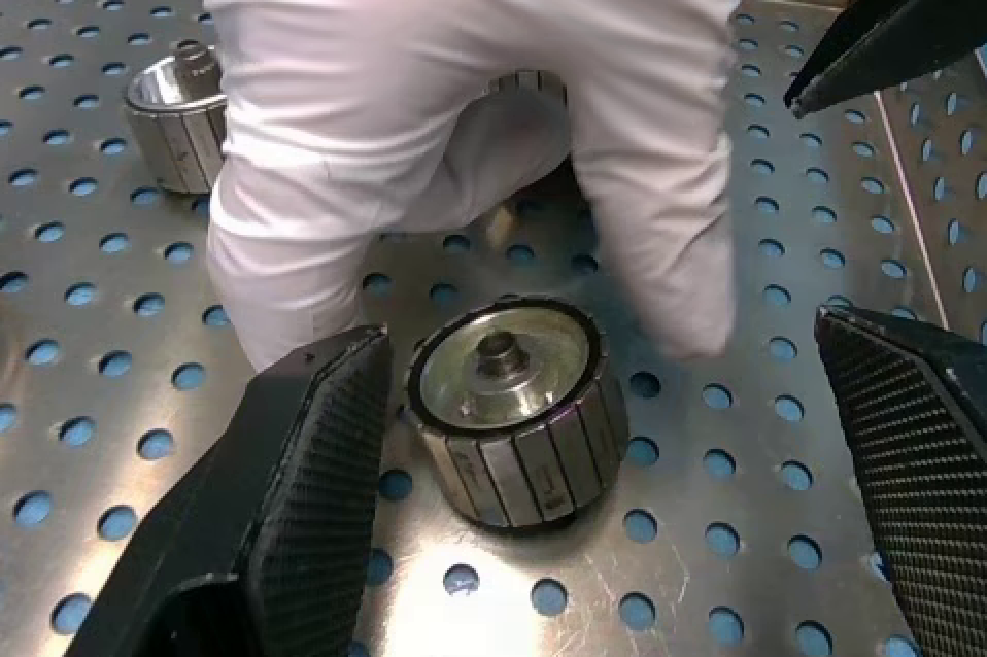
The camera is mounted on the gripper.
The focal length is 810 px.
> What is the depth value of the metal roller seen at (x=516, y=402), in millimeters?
130 mm.
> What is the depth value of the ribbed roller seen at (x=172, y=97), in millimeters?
186 mm.
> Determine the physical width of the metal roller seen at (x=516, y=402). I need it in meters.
Around 0.032 m across.
